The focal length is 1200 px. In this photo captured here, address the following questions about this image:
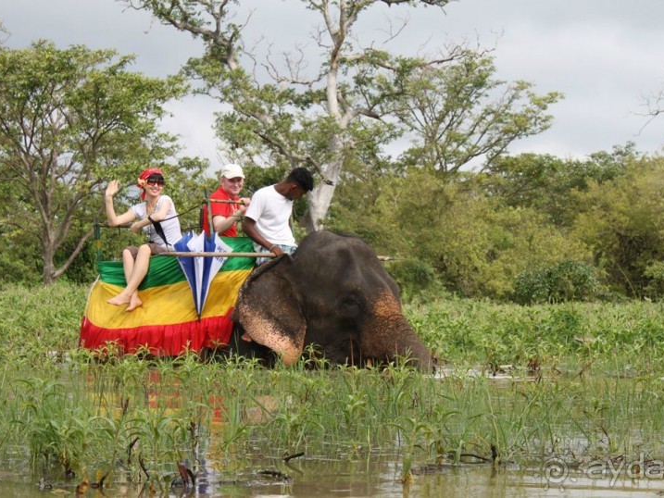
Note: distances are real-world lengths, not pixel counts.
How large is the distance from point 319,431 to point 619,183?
117 ft

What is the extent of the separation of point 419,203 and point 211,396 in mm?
23744

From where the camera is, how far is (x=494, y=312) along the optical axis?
14864mm

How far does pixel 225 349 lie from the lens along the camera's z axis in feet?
32.6

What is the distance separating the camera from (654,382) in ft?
24.3

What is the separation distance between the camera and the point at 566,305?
14.2 meters

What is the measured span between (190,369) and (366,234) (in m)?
24.9

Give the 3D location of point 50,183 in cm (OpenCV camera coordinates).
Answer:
(-754, -175, 3207)

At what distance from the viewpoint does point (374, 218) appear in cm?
3268

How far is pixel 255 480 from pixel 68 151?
27724mm

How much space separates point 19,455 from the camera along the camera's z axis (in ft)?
17.9

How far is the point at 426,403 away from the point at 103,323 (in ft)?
14.3

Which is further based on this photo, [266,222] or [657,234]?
[657,234]

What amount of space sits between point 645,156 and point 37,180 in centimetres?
2387

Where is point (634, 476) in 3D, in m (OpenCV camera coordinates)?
(1.31, 0.98, 5.15)

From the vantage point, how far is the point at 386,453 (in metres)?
5.70

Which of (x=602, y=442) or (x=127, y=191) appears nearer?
(x=602, y=442)

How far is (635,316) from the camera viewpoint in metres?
14.1

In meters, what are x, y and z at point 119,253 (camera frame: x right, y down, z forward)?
(-5.95, 0.12, 33.44)

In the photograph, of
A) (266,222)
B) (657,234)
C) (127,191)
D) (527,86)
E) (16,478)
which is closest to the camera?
(16,478)

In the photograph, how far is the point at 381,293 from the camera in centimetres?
926

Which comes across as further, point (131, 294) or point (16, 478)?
point (131, 294)

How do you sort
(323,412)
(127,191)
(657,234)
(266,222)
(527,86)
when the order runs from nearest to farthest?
(323,412) < (266,222) < (127,191) < (657,234) < (527,86)
